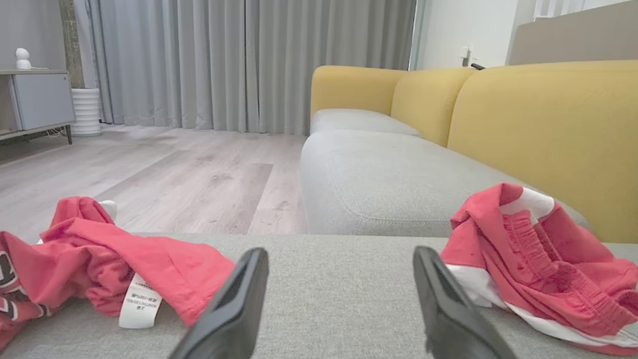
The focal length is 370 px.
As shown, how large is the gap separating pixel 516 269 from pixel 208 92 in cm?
373.8

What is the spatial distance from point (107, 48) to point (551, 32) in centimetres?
359.3

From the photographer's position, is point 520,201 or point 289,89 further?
point 289,89

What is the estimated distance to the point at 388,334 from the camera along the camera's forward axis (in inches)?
10.66

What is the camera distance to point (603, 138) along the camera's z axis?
0.79 metres

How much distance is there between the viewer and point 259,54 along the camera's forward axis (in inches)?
143.49

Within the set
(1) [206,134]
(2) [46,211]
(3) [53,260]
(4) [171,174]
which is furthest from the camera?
(1) [206,134]

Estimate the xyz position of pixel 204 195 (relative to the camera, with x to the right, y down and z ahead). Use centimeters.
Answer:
(-54.8, 7.9, 179.2)

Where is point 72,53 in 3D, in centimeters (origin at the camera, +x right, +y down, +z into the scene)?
(-188.0, -95.4, 296.7)

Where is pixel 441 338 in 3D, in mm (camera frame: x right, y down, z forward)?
(28, 37, 79)

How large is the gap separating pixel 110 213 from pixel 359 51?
3531 millimetres

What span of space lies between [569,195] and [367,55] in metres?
3.08

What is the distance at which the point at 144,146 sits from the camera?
9.226ft

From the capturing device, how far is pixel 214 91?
3.70 metres

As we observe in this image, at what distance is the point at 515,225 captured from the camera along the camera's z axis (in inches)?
11.83

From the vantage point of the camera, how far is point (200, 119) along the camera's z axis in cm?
375.3

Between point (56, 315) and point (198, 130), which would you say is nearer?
point (56, 315)

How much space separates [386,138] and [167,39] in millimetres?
2964

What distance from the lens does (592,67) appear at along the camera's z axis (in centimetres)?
93.1

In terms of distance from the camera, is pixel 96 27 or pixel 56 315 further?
pixel 96 27

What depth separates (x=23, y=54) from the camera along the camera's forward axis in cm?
249.8

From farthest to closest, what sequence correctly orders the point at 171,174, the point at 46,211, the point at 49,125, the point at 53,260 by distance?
the point at 49,125 → the point at 171,174 → the point at 46,211 → the point at 53,260

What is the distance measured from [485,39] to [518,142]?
1224mm
